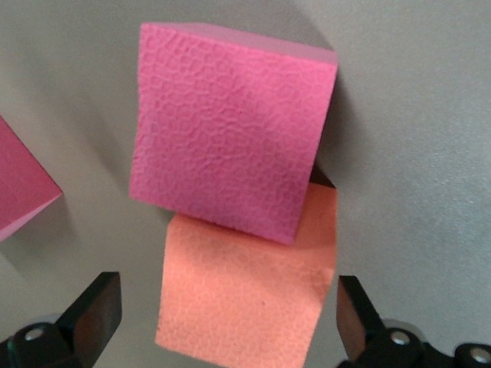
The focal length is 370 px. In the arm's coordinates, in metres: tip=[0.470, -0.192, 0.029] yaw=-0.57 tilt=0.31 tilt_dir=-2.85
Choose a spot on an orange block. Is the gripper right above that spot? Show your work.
Orange block: pixel (244, 295)
Spot straight below the gripper: (229, 293)
Gap right in the picture ≈ 0.013 m
Gap up in the picture ≈ 0.022 m
Picture right, in the arm's axes = (cos(yaw), sin(yaw)) = (cos(-0.57), sin(-0.57)) = (0.842, -0.540)
Picture up, in the arm's axes = (-sin(yaw), cos(yaw)) = (0.540, 0.842)
Move = gap right × picture right + gap up × picture up = 0.013 × (0.842, -0.540) + 0.022 × (0.540, 0.842) = (0.023, 0.012) m
New position = tip + move = (0.470, -0.192) + (0.023, 0.012) = (0.493, -0.180) m
Length of the move = √(0.023² + 0.012²) = 0.026 m
Lined up (within 0.02 m)? 0.026 ≥ 0.02, so no
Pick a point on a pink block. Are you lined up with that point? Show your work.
Pink block: pixel (234, 101)
Spot straight below the gripper: (229, 293)
Gap right in the picture ≈ 0.012 m
Gap up in the picture ≈ 0.091 m
Picture right, in the arm's axes = (cos(yaw), sin(yaw)) = (cos(-0.57), sin(-0.57)) = (0.842, -0.540)
Picture up, in the arm's axes = (-sin(yaw), cos(yaw)) = (0.540, 0.842)
Move = gap right × picture right + gap up × picture up = 0.012 × (0.842, -0.540) + 0.091 × (0.540, 0.842) = (0.059, 0.070) m
New position = tip + move = (0.470, -0.192) + (0.059, 0.070) = (0.529, -0.122) m
Length of the move = √(0.059² + 0.070²) = 0.092 m
Lined up (within 0.02 m)? 0.092 ≥ 0.02, so no
